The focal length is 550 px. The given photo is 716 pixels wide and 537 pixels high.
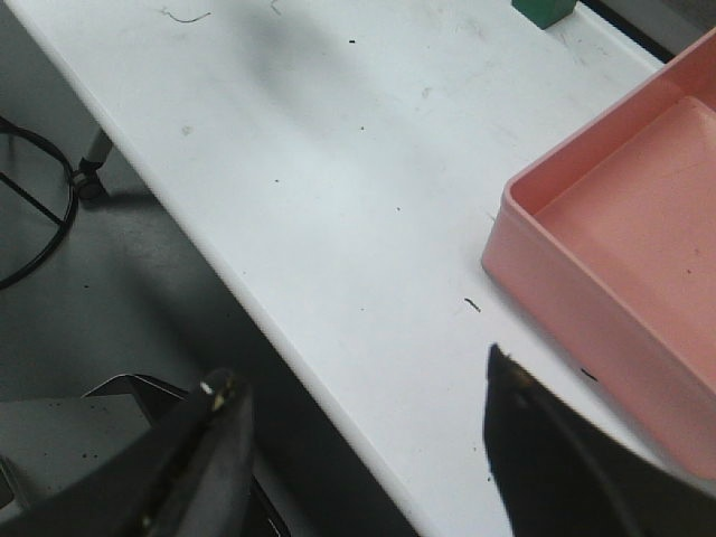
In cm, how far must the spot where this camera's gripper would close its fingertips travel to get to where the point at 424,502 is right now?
28.5

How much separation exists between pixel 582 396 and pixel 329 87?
343 mm

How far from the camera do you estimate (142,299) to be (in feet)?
3.797

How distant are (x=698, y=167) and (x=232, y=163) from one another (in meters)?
0.416

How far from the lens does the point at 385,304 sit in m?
0.427

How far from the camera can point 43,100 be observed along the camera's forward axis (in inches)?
53.29

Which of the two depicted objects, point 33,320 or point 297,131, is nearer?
point 297,131

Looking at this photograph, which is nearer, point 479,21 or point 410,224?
point 410,224

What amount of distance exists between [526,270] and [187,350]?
87.8 cm

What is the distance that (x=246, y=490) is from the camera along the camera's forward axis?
0.369 feet

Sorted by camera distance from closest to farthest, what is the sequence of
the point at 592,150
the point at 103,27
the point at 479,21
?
the point at 592,150, the point at 103,27, the point at 479,21

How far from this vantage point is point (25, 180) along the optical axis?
1.256 meters

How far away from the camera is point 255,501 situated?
92.7 cm

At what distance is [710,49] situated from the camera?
1.512 ft

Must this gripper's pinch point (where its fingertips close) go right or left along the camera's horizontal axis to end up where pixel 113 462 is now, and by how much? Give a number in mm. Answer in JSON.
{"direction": "left", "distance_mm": 37}

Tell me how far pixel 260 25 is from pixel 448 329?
35.3 cm

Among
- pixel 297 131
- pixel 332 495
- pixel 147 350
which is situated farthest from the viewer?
pixel 147 350

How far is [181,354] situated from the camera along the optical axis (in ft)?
3.652

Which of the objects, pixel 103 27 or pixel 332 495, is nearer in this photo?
pixel 103 27

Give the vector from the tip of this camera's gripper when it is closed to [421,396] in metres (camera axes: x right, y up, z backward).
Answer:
(0.045, -0.069, -0.280)

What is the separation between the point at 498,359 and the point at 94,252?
1033mm

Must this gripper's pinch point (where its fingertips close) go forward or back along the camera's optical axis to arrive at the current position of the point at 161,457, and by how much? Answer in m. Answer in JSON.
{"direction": "back", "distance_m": 0.038}

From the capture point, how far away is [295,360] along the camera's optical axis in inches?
15.92

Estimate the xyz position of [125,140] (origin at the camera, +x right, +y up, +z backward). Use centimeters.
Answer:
(-19.7, 9.9, -47.7)

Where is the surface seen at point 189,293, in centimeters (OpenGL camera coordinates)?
(-34.9, -8.1, -116.9)

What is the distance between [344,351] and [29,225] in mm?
1074

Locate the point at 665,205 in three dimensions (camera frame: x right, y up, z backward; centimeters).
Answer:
(26.8, 4.3, -47.9)
